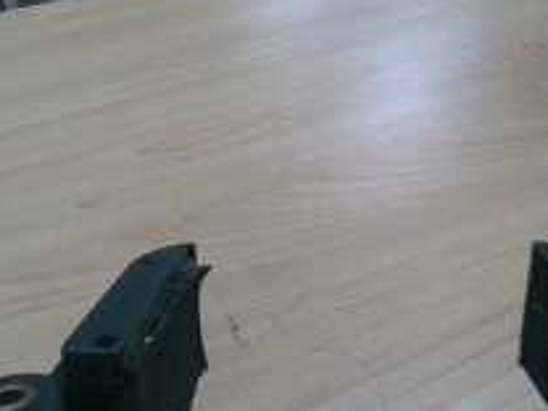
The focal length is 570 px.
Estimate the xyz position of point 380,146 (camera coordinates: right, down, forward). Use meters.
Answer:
(0.054, -0.030, 0.291)

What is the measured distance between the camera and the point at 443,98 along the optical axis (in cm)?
31.6

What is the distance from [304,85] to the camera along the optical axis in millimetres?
331

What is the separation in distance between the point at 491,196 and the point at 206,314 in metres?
0.141

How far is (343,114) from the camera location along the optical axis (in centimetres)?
31.0

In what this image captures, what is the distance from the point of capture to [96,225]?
10.23 inches

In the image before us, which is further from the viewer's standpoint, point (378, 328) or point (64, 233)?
point (64, 233)

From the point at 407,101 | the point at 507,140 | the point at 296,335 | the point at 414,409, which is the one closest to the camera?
the point at 414,409

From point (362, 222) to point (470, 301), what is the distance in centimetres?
5.9

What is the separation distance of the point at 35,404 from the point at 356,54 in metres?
0.319

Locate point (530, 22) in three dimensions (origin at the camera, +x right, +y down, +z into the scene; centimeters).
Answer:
(16.7, -11.8, 37.1)

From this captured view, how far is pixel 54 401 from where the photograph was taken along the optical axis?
0.214 feet

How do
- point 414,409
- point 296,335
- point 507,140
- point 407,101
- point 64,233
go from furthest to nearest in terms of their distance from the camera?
1. point 407,101
2. point 507,140
3. point 64,233
4. point 296,335
5. point 414,409

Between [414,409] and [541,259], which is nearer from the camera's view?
[541,259]

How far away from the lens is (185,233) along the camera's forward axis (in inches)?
10.01

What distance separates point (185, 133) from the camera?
0.304 meters

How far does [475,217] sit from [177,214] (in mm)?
134

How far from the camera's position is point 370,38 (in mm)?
365

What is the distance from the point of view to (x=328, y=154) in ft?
0.946

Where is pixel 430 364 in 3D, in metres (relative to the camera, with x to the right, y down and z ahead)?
(0.057, 0.058, 0.203)

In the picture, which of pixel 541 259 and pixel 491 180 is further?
pixel 491 180

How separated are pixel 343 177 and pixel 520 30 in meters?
0.181
